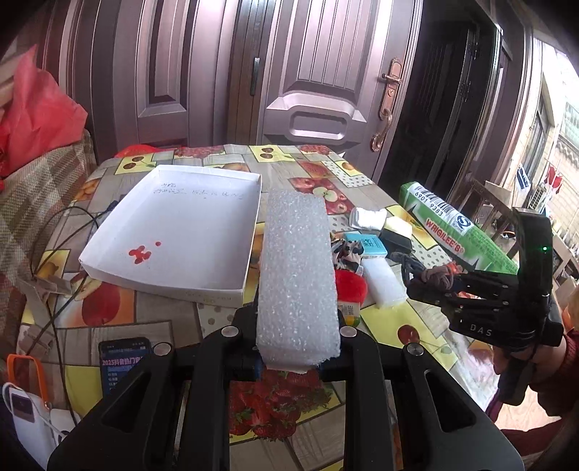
What's the as-the-crow-flies distance from the spot at pixel <318, 275> to the spot at pixel <470, 300>? [cm]
=> 16.1 cm.
i need the depth for the spot at pixel <333, 75>
[cm]
=> 79.1 cm.
Please tell me the depth of the spot at pixel <470, 300> as seen from the camera. [cm]
=> 13.8 cm.
Find the depth of the spot at pixel <318, 275>. [cm]
=> 8.7 cm.
Check if the spot at pixel <210, 223> is closer to camera than the spot at pixel <405, 191>. Reply YES or NO.
=> YES.
Depth of the spot at pixel <330, 314> from the viewer? [cm]
=> 7.6 cm.
Determine the distance from the spot at pixel <210, 223> to the spot at pixel <357, 299>. [cm]
=> 27.4 cm.
